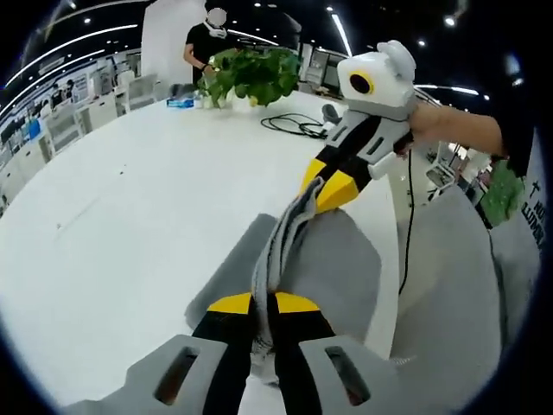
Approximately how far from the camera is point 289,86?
0.547m

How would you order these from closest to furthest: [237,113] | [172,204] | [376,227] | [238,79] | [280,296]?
[280,296] < [172,204] < [376,227] < [238,79] < [237,113]

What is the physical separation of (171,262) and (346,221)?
220 mm

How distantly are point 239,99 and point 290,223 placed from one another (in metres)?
0.689

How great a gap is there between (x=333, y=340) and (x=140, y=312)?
21.2 centimetres

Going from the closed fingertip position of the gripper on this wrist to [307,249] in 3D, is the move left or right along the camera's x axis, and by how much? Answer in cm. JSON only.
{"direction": "right", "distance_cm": 3.6}

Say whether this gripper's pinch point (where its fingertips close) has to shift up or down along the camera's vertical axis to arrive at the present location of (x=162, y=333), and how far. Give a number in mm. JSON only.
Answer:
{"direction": "down", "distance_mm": 85}

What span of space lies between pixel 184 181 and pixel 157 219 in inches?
3.98

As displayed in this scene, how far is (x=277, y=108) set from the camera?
2.642 ft

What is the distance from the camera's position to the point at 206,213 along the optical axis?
27.5cm

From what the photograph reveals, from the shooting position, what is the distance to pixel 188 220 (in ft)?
0.852

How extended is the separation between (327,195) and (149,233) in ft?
0.808

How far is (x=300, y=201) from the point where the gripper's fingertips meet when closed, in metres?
0.074

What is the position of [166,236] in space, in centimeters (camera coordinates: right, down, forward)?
(-15.0, 3.8, 23.1)

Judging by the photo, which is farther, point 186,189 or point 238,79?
point 238,79

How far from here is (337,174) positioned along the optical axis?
164 millimetres

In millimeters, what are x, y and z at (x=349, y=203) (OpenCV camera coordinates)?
(163, -14, 354)

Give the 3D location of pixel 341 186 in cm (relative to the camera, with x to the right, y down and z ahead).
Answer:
(6.4, -2.2, 15.6)

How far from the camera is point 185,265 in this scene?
208 mm

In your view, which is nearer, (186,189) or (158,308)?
(158,308)

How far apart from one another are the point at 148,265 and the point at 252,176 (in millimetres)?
252

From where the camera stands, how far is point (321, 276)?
0.527ft

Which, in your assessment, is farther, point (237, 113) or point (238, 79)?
point (237, 113)

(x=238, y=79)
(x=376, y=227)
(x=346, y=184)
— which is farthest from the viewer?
(x=238, y=79)

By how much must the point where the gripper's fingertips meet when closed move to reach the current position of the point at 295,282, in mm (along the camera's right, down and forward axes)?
(24, 13, 27)

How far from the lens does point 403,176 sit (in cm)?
244.9

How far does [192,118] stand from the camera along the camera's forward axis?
0.578m
